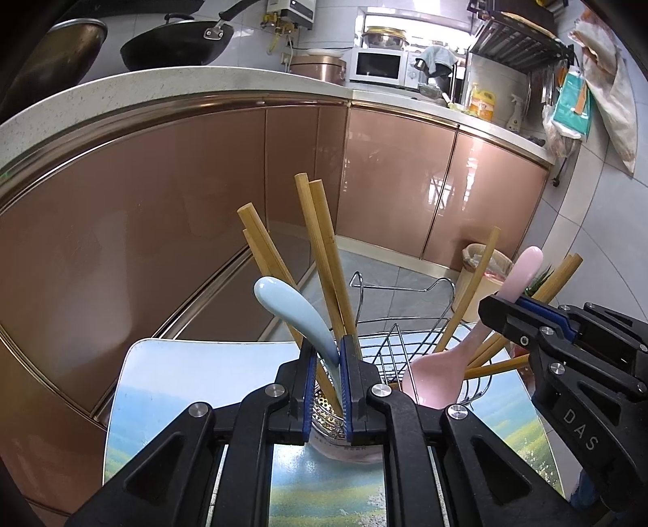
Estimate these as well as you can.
Question: between the spot at x=166, y=215 and the spot at x=425, y=304 which is further from camera
Answer: The spot at x=425, y=304

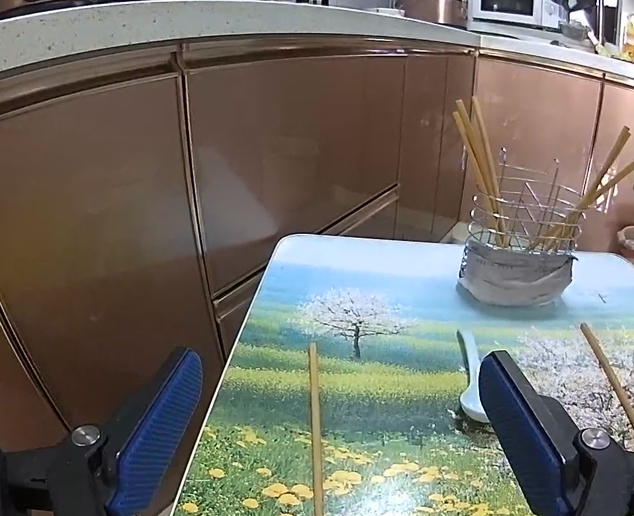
Question: between the spot at x=509, y=308 and the spot at x=414, y=197 which is further from camera
Answer: The spot at x=414, y=197

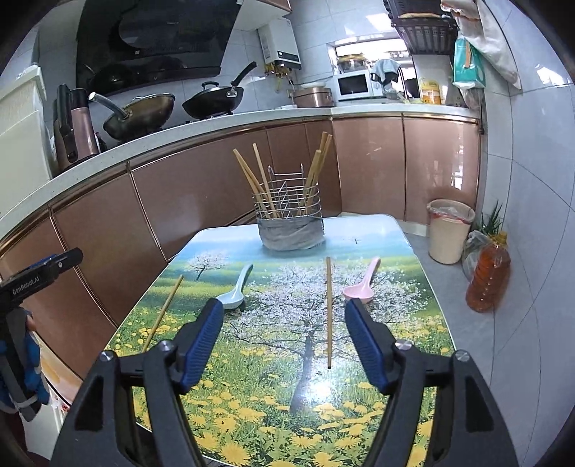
Question: between the spot at x=203, y=167 and the spot at x=215, y=315 which is further from camera
Answer: The spot at x=203, y=167

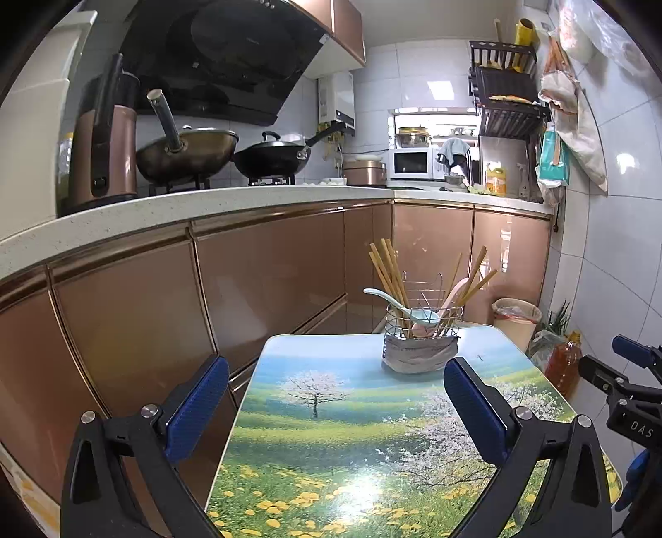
Question: between the spot at x=357, y=120 and the spot at x=167, y=164 which is further from camera
Answer: The spot at x=357, y=120

